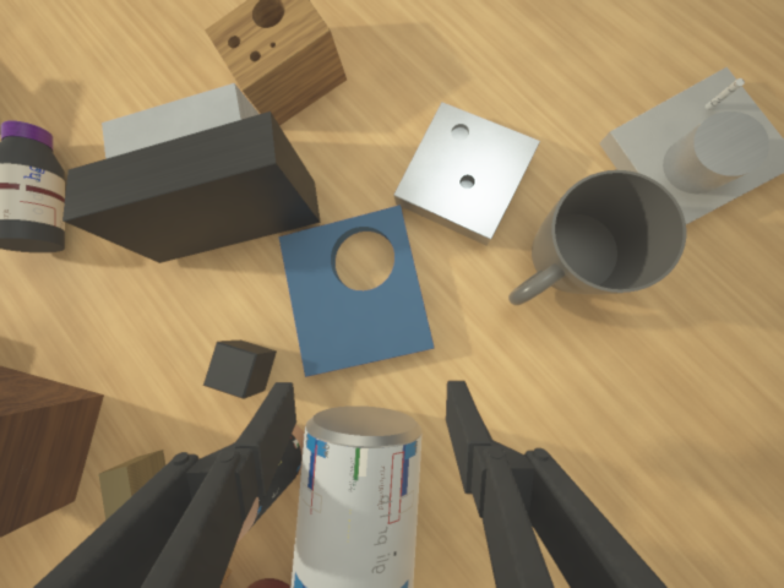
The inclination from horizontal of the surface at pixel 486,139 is 0 degrees.
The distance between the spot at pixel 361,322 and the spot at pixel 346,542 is 130 millimetres.
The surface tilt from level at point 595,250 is 0 degrees.
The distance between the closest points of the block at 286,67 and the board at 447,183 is 87 millimetres.
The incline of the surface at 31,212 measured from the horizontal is 59 degrees.
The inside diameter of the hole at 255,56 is 8 millimetres.
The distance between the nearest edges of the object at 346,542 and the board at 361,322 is 25 millimetres.
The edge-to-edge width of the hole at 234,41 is 10 millimetres.
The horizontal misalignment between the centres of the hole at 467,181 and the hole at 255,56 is 174 millimetres.
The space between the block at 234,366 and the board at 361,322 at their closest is 23 millimetres.
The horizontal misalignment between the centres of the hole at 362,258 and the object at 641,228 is 156 millimetres.
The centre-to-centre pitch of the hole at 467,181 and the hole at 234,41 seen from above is 195 millimetres.
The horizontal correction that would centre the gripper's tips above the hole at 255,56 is 247 millimetres.
